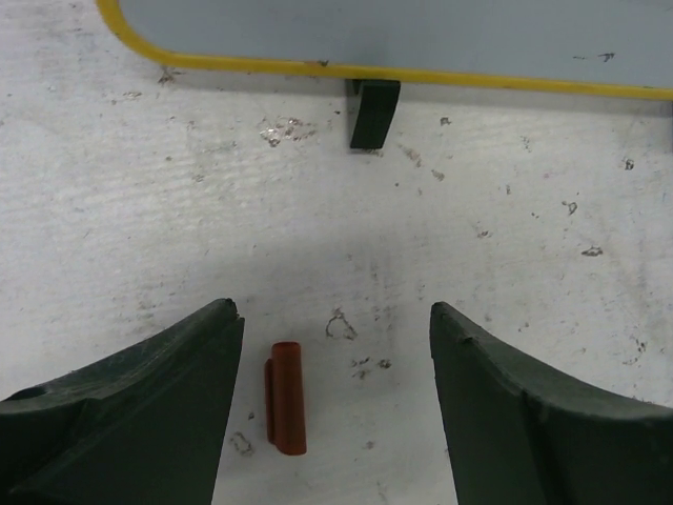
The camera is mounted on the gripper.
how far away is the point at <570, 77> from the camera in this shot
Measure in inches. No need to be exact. About 7 inches from the camera.
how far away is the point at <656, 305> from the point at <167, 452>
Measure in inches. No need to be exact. Roughly 9 inches.
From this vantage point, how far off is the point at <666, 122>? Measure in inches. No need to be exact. 8 inches, roughly.
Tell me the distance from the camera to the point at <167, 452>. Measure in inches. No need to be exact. It's 4 inches away.
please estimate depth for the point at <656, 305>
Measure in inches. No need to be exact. Depth: 8 inches.
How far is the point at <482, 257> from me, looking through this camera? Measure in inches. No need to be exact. Roughly 8 inches.
